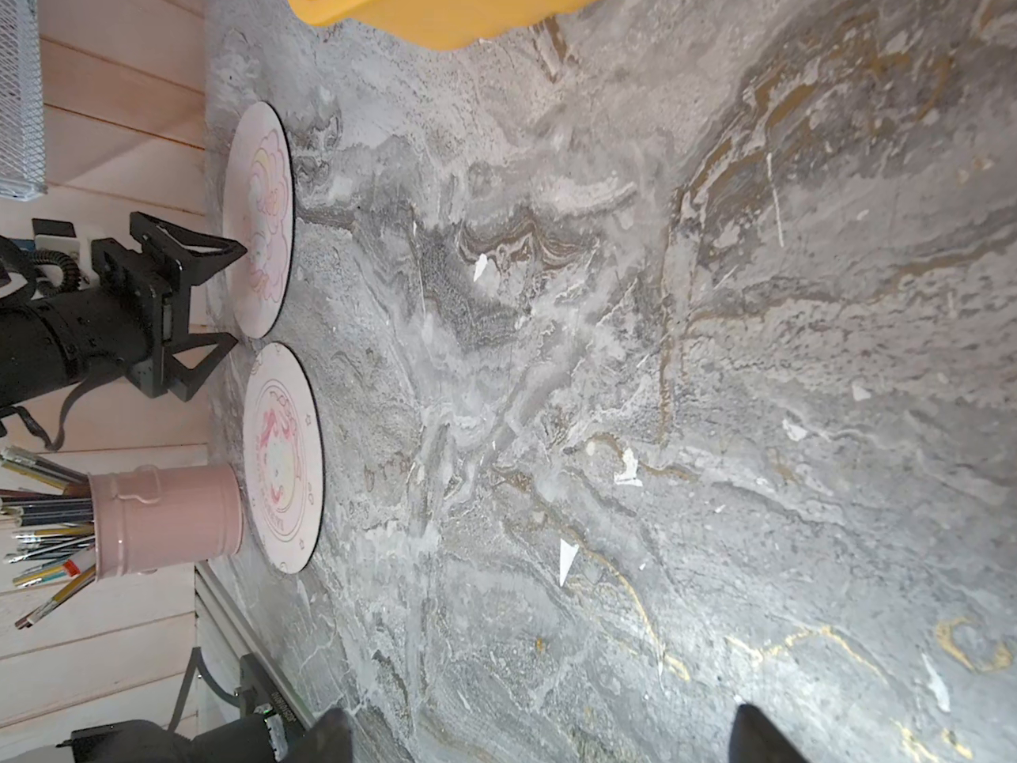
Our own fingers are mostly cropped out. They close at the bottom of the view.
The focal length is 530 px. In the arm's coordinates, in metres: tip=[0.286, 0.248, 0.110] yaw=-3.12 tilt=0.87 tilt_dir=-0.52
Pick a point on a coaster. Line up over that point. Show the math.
Coaster: pixel (282, 436)
Going straight down, the gripper lands at: (776, 600)
Error right in the image ~ -0.410 m
Error up in the image ~ 0.028 m
Image right, in the arm's axes = (cos(yaw), sin(yaw)) = (cos(-3.12), sin(-3.12)) = (-1.000, -0.022)
Image up, in the arm's axes = (-sin(yaw), cos(yaw)) = (0.022, -1.000)
Move = error right * image right + error up * image up = -0.410 * (-1.000, -0.022) + 0.028 * (0.022, -1.000) = (0.411, -0.019) m
Goal = tip + move = (0.286, 0.248) + (0.411, -0.019) = (0.697, 0.229) m
Length of the move = sqrt(0.411**2 + (-0.019)**2) = 0.411 m
Already lined up (within 0.02 m)? 0.411 >= 0.02, so no
